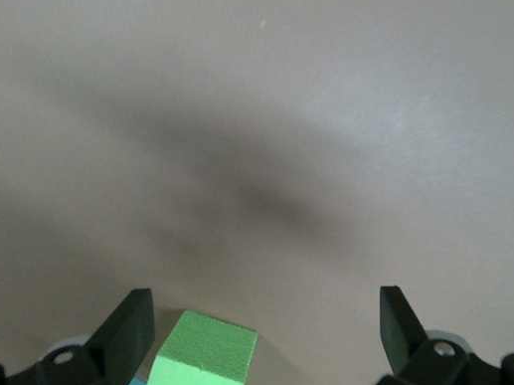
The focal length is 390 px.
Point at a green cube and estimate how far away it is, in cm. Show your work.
Position in the image: (205, 353)
Endpoints: (161, 347), (247, 370)
Apparent size = sqrt((247 - 161)^2 + (370 - 347)^2) = 89 px
Real size ≈ 5.8 cm
Distance = focal length * real size / apparent size = 390 * 5.8 / 89 = 25.4 cm
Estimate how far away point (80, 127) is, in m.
0.293
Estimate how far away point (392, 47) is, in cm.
27.5
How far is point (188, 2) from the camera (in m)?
0.282
